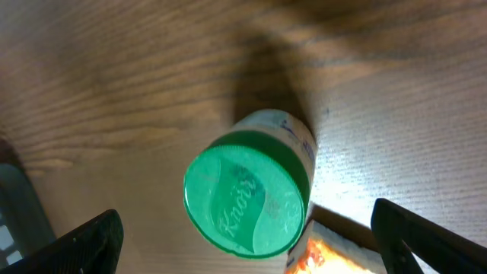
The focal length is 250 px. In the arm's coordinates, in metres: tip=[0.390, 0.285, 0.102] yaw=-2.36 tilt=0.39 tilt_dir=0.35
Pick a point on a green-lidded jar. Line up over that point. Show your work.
Green-lidded jar: at (249, 175)
Going straight down, the gripper lands at: (260, 195)
Offset right in the picture ~ -0.006 m
Offset up in the picture ~ 0.008 m
Picture right, in the arm's axes = (cos(yaw), sin(yaw)) = (cos(-2.36), sin(-2.36)) = (-0.710, -0.704)
Picture up, in the arm's axes = (-sin(yaw), cos(yaw)) = (0.704, -0.710)
Move = offset right * picture right + offset up * picture up = -0.006 * (-0.710, -0.704) + 0.008 * (0.704, -0.710) = (0.010, -0.001) m
New position = tip + move = (0.390, 0.285) + (0.010, -0.001) = (0.400, 0.284) m
Distance to move = sqrt(0.010**2 + (-0.001)**2) = 0.010 m
Lined up already (within 0.02 m)? 0.010 < 0.02, so yes
